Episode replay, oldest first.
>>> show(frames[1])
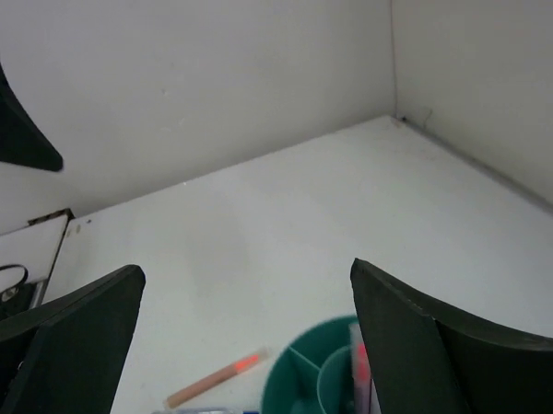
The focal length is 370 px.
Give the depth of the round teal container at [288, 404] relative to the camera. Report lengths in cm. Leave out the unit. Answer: 30.7
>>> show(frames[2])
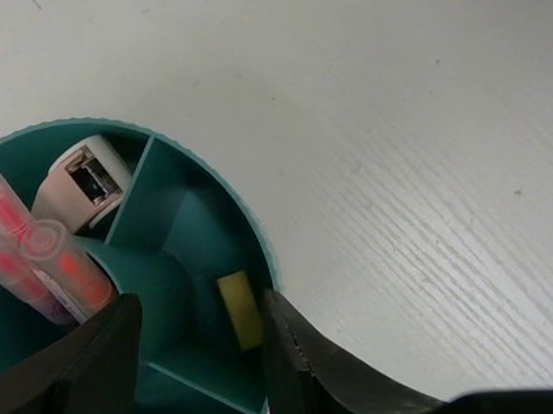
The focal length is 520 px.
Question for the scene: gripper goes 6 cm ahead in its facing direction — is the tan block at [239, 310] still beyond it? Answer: no
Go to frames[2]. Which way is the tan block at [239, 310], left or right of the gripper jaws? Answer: right
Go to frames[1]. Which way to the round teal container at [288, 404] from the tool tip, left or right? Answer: right
